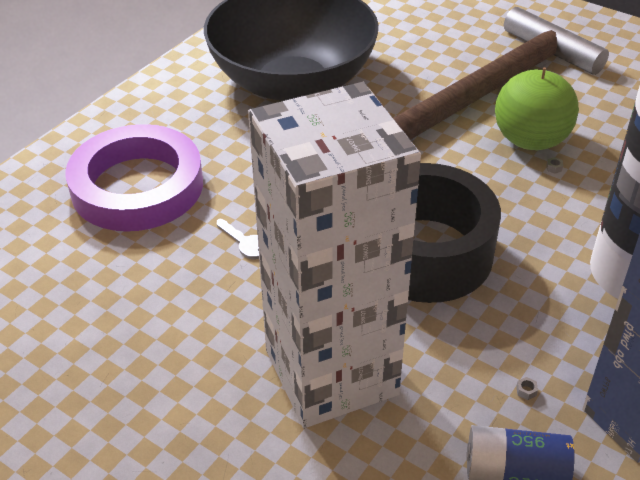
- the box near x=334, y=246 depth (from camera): 49.3 centimeters
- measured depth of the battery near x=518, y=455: 54.7 centimeters
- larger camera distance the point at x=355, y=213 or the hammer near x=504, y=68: the hammer near x=504, y=68
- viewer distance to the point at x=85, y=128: 83.6 centimeters
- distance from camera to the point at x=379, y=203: 48.4 centimeters
